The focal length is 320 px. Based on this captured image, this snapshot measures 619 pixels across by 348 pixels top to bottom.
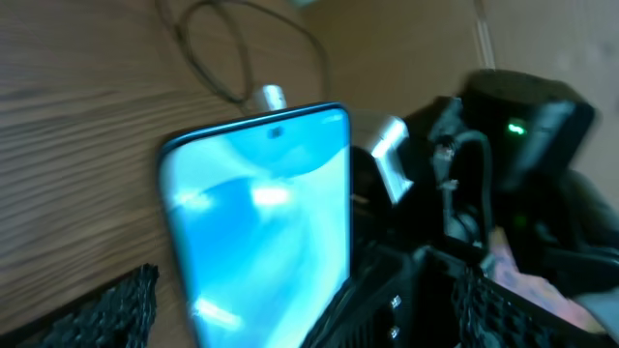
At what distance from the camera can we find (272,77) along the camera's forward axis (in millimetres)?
656

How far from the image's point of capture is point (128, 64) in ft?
1.120

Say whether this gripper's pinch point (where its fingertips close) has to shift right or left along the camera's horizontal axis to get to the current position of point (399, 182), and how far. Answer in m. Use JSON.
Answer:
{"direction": "right", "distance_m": 0.042}

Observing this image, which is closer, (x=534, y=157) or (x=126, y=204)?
(x=534, y=157)

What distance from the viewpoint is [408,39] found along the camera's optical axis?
33.88 inches

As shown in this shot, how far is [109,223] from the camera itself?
0.931ft

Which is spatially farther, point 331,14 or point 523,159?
point 331,14

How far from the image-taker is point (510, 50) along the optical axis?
782 mm

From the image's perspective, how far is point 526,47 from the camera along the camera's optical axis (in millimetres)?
769

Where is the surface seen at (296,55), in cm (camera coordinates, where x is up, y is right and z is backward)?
(30.9, -3.5, -81.0)

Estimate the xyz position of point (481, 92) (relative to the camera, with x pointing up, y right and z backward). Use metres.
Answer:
(0.048, 0.100, -0.182)

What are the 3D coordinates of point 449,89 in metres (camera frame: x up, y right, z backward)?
(0.235, 0.381, -0.856)

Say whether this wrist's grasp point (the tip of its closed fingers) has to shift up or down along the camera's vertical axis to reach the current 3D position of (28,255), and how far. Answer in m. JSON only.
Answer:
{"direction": "down", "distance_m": 0.025}

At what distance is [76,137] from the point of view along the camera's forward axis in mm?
275

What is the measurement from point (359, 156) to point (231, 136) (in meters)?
0.070

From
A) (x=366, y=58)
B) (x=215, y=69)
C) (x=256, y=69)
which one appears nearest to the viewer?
(x=215, y=69)

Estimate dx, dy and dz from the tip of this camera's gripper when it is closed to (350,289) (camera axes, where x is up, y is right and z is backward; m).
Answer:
(-0.021, 0.020, -0.055)

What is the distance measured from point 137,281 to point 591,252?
241 mm

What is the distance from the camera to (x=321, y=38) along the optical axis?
952mm

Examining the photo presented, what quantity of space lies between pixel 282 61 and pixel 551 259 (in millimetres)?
651

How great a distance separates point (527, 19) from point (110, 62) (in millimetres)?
890

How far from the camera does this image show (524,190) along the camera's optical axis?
0.207 meters

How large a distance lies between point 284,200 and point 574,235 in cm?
19.1

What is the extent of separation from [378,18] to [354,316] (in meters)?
0.909

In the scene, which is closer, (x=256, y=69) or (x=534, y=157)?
(x=534, y=157)

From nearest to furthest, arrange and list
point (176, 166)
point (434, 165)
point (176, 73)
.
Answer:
point (176, 166)
point (434, 165)
point (176, 73)

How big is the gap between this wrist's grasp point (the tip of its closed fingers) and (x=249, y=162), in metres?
0.042
